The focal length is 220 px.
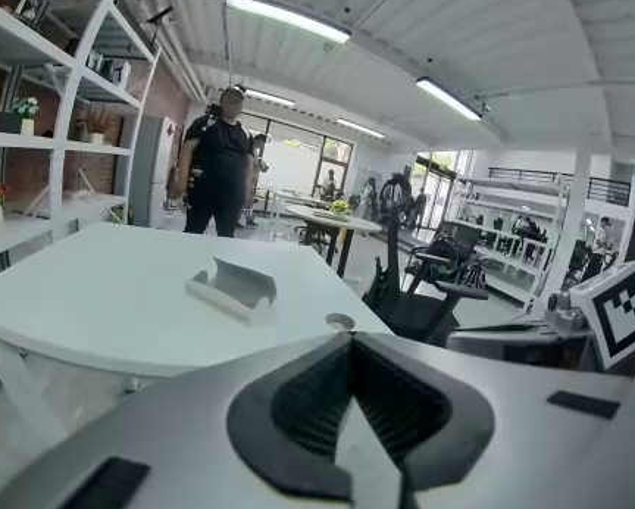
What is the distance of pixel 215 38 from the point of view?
2.294m

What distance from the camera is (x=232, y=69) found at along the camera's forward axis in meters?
3.035

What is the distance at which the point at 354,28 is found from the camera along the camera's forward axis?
169.0cm

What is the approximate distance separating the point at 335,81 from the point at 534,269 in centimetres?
436.4

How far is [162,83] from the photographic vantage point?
2.711 meters

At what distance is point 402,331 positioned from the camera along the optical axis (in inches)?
38.89

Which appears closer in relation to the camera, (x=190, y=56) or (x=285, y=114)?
(x=190, y=56)

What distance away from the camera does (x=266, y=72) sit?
3.183m

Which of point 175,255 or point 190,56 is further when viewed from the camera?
point 190,56

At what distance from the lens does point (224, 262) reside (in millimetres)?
464

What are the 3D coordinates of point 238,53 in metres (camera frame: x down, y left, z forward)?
(-3.166, 1.395, 2.689)

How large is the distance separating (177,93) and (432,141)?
5502 millimetres

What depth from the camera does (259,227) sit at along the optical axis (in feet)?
14.214

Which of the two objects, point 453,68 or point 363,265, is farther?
point 363,265

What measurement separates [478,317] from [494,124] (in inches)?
126.58

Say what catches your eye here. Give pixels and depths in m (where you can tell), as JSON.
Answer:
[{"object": "white table", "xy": [97, 309]}, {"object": "person", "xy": [222, 162], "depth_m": 1.572}, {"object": "pale grey glasses case", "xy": [230, 287]}]

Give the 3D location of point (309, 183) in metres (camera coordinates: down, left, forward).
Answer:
(-1.618, 0.207, 4.887)

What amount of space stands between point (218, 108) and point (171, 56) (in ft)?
7.872
